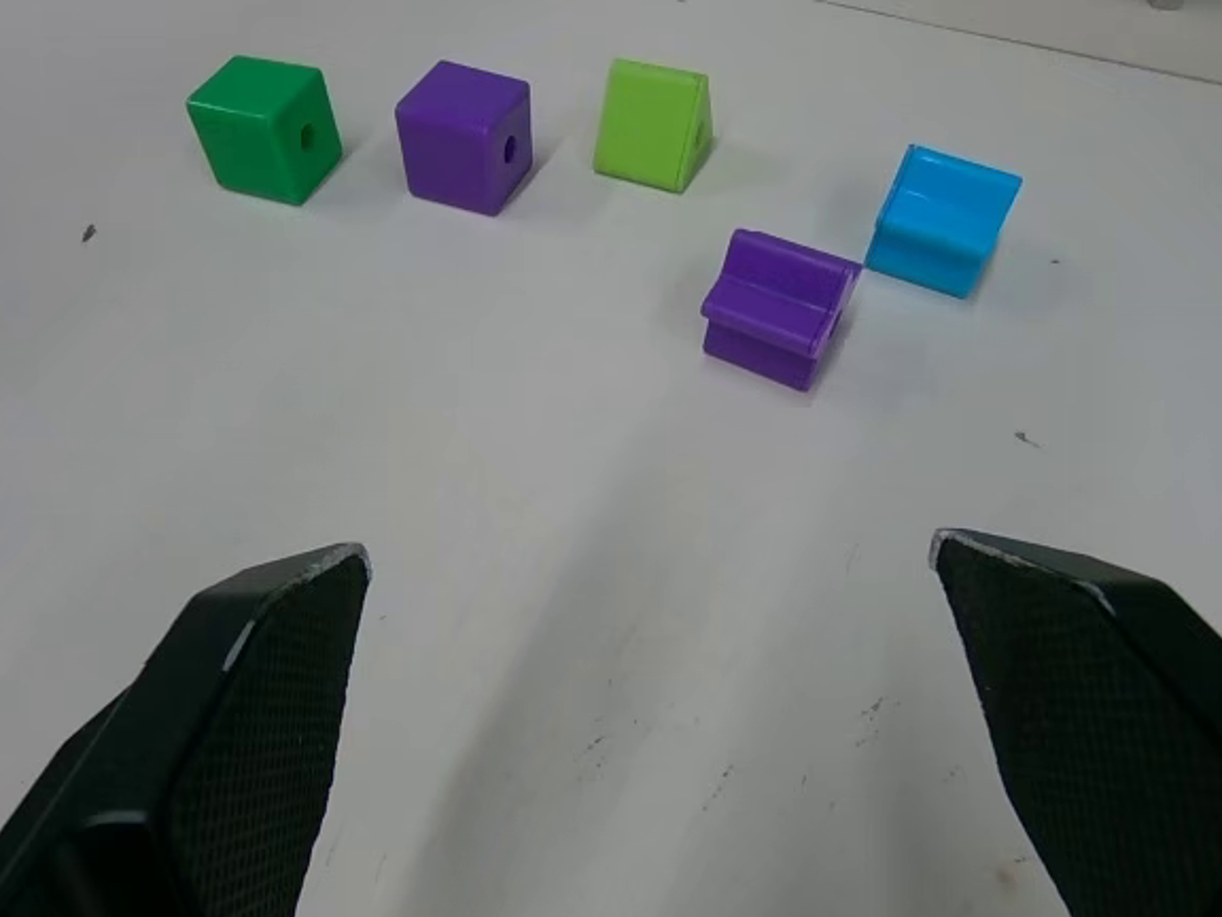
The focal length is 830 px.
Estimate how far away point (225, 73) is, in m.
0.23
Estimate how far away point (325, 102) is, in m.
0.24
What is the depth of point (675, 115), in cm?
24.3
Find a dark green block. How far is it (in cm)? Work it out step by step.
Location: (266, 128)
Edge pixels: (245, 56), (284, 203)
Size in pixels = sqrt((284 - 245)^2 + (203 - 56)^2) = 152 px
Actual size ≈ 4.2 cm
Depth = focal length * actual size / size in pixels = 830 * 4.2 / 152 = 22.9 cm
